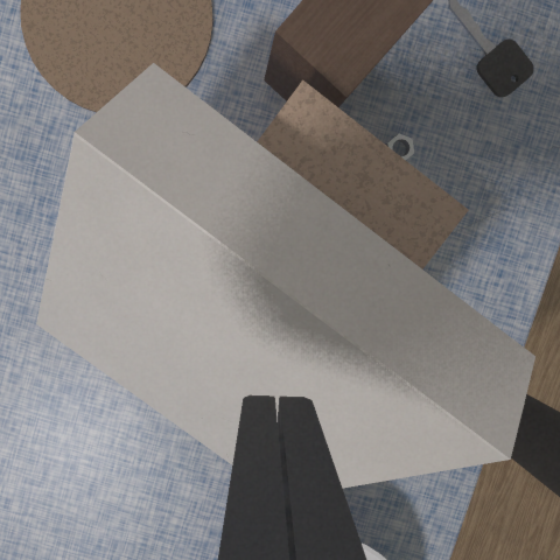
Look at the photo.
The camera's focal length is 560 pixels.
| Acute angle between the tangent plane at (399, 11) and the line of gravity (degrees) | 90 |
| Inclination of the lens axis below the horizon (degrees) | 83 |
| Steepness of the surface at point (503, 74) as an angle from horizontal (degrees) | 0 |
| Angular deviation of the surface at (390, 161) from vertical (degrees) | 90 |
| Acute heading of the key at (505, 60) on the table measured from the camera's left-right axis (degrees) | 50 |
